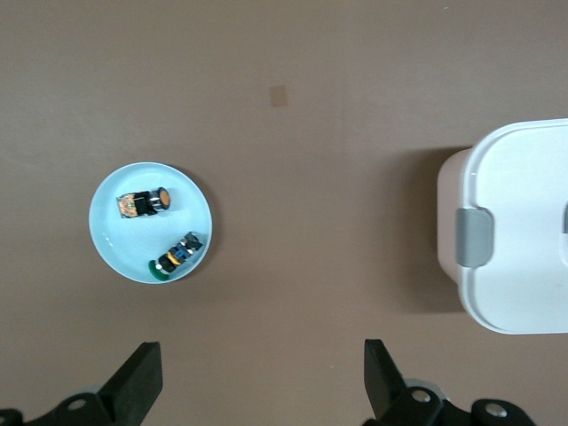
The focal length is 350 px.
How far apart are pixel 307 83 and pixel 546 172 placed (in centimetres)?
31.4

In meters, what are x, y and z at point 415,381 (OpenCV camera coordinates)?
(0.211, 0.268, 0.557)

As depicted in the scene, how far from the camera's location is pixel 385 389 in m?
0.115

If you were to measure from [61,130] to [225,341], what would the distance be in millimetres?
413

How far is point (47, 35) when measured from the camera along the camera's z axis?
1.628 ft

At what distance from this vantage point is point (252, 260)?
1.759 feet

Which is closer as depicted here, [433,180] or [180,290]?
[433,180]

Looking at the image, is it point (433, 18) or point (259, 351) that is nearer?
point (433, 18)

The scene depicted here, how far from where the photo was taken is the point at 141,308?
1.817 ft

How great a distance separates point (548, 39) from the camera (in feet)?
1.566

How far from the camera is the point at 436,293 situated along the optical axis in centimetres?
53.5

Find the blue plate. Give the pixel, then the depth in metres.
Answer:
[124, 240], 0.536 metres

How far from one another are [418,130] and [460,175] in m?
0.152

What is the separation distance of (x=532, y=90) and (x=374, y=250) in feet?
1.050

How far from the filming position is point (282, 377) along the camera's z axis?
1.850 ft

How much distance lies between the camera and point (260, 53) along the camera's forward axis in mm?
490

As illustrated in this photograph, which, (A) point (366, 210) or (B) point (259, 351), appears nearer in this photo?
(A) point (366, 210)

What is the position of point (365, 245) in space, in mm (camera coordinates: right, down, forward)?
(120, 44, 527)
